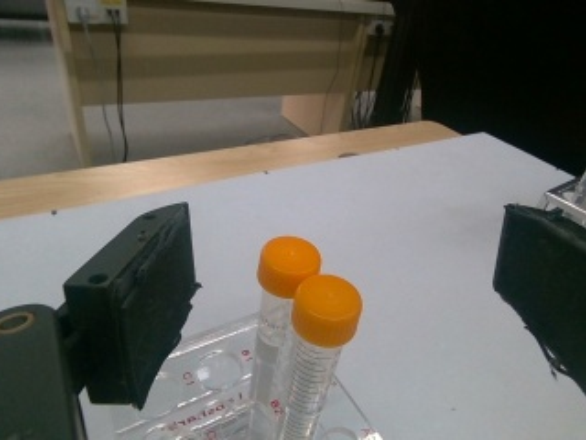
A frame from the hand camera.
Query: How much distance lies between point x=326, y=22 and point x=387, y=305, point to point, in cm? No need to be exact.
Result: It comes to 159 cm.
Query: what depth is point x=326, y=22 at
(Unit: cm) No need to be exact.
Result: Its depth is about 162 cm.
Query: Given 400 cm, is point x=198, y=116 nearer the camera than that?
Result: yes
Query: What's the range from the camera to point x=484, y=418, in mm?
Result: Its depth is about 224 mm.
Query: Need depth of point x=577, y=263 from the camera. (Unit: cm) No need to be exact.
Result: 7 cm or so.
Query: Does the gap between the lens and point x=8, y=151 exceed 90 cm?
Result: yes
